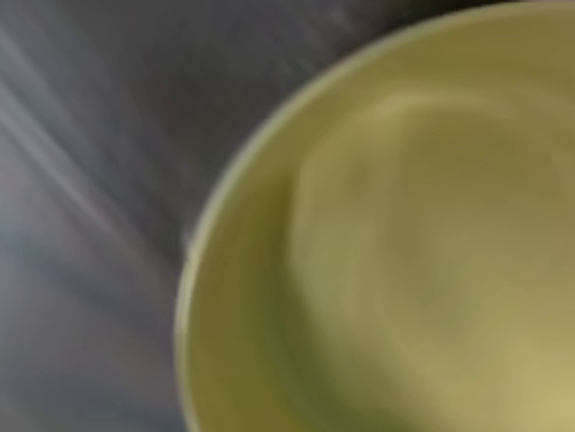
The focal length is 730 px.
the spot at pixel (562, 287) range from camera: 189 mm
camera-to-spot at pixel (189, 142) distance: 186 mm
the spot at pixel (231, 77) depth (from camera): 183 mm
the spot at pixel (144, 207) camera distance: 190 mm
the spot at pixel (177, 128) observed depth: 185 mm
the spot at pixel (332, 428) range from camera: 189 mm
